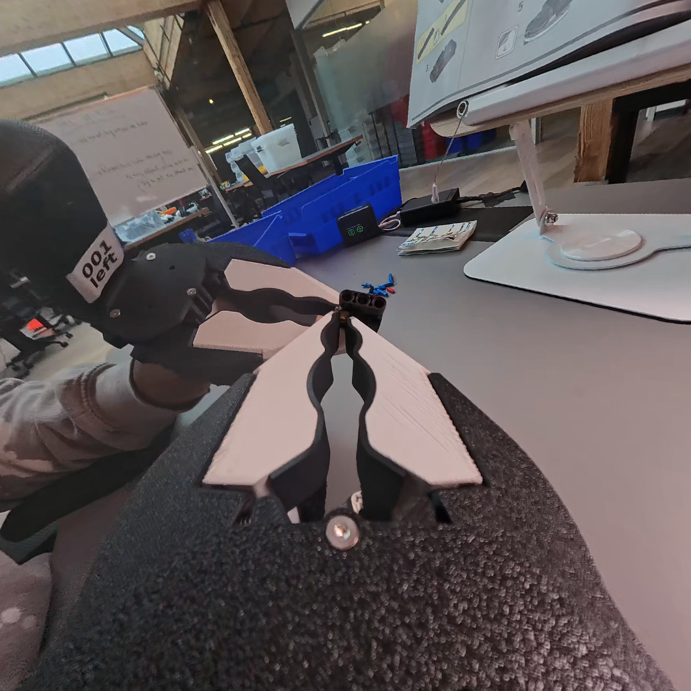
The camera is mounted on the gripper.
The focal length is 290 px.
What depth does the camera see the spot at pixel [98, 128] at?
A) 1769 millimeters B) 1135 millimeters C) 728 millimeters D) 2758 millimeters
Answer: A
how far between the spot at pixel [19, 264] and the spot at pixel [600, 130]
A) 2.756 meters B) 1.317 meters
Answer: A
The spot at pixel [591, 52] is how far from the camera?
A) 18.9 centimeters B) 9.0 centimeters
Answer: A
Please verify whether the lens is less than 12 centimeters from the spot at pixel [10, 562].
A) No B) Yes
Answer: A
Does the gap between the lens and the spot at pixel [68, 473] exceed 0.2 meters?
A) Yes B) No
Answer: A
